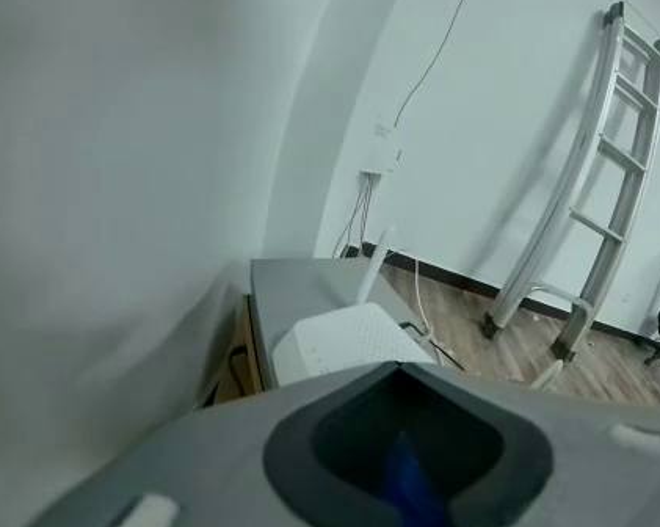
What distance separates the ladder seen at (602, 178) from the camera? Use cm.
Depth: 69.4 centimetres.
Which is the closer of the two, the spot at (496, 347) or the spot at (546, 309)?
Looks like the spot at (496, 347).
I need to know: is the spot at (287, 57) nearer the camera than the spot at (499, 33) is? Return a boolean.
true
Is the spot at (604, 215) nearer the camera than the spot at (314, 234), or is it the reverse?
Should be the spot at (314, 234).
What distance is the spot at (604, 145) from the camera at? Use cm.
Its depth is about 49.6 centimetres.
